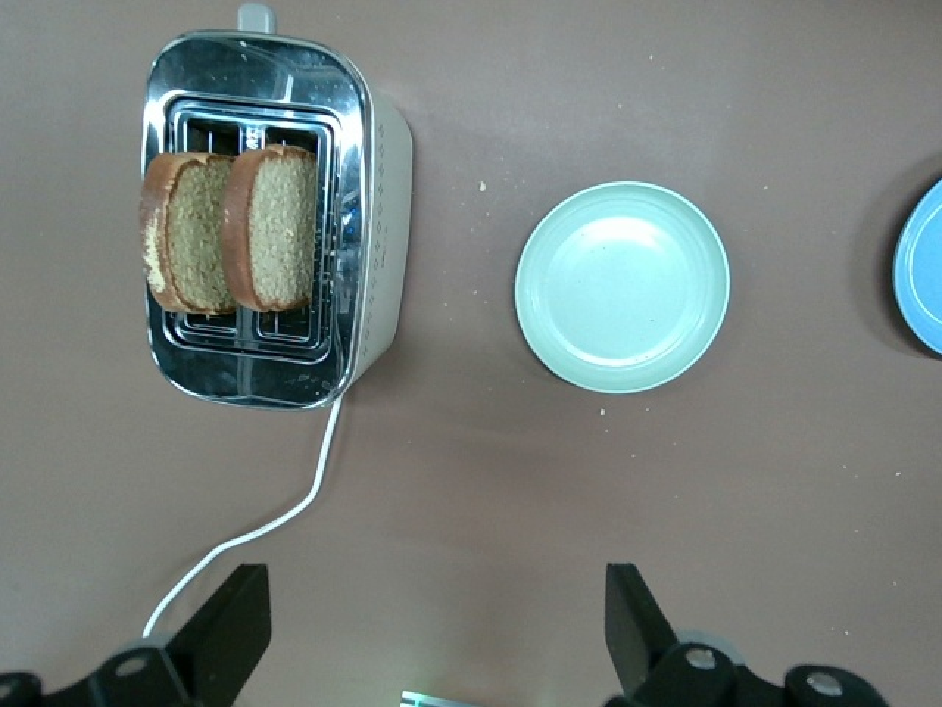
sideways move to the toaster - Left: 0.136 m.
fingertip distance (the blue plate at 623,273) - 0.435 m.
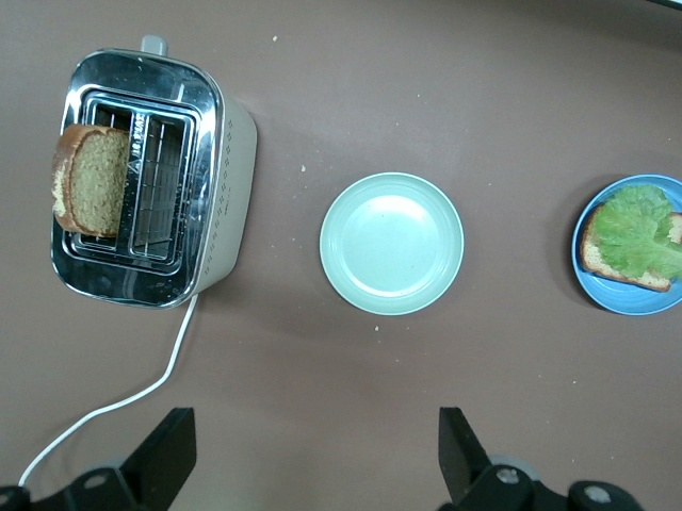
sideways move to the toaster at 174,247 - Left: 0.160 m.
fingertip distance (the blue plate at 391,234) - 0.438 m.
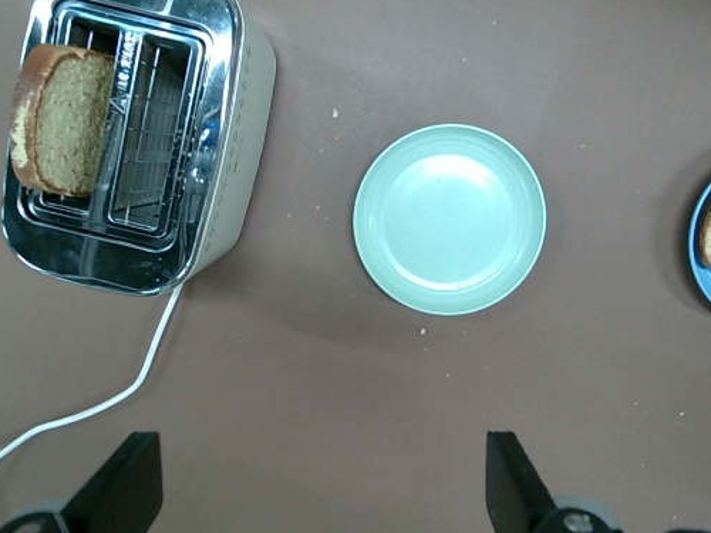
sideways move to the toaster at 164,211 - Left: 0.136 m.
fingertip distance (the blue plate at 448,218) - 0.440 m.
